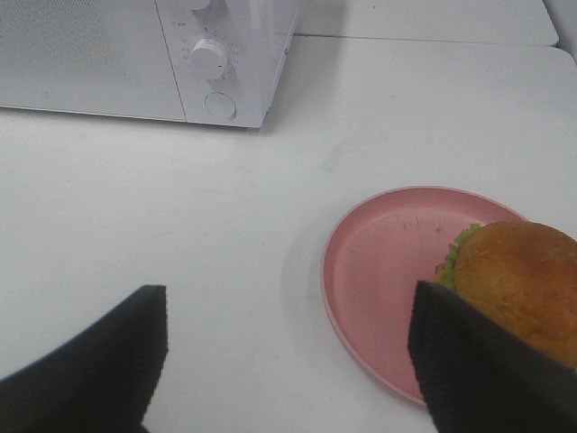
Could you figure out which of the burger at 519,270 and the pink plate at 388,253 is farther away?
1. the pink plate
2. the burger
1.

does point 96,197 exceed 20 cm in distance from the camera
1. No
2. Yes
2.

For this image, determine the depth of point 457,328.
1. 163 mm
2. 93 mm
2.

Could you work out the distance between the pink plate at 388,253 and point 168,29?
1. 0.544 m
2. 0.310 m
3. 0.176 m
2.

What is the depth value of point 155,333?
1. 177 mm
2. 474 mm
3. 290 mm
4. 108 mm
4.

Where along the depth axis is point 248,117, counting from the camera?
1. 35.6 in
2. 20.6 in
2.

